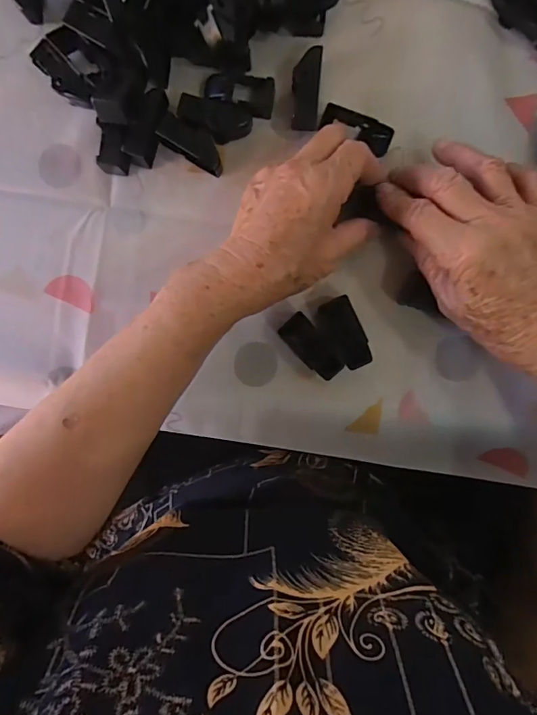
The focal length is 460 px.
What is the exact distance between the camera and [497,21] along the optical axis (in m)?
0.323

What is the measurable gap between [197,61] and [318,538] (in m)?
0.338

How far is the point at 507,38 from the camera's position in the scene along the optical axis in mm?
323

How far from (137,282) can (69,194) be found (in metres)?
0.079

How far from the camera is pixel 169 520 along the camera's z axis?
31.9cm

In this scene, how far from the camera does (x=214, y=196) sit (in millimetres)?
337

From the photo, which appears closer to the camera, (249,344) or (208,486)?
(249,344)

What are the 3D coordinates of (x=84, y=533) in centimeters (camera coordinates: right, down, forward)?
(-11.1, 10.7, 27.8)

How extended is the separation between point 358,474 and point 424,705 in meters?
0.224

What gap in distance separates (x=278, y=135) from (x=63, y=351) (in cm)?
22.4

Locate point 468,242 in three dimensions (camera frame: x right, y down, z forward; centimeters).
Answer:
(11.5, -6.6, 26.5)

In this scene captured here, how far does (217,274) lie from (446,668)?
0.234m

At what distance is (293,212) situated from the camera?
0.272m

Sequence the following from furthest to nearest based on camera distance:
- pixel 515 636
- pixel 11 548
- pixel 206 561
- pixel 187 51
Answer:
pixel 515 636 → pixel 187 51 → pixel 206 561 → pixel 11 548

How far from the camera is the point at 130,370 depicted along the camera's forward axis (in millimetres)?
263

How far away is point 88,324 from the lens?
0.339m

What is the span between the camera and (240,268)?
271 millimetres

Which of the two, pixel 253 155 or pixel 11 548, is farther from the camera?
pixel 253 155

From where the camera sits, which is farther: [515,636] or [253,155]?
[515,636]

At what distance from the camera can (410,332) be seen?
1.089ft

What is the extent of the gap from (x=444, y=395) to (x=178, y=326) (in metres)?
0.199

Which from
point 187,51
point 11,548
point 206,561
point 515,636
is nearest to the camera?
point 11,548

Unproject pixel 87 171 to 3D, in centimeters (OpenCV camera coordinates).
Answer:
(-13.2, -13.6, 33.6)
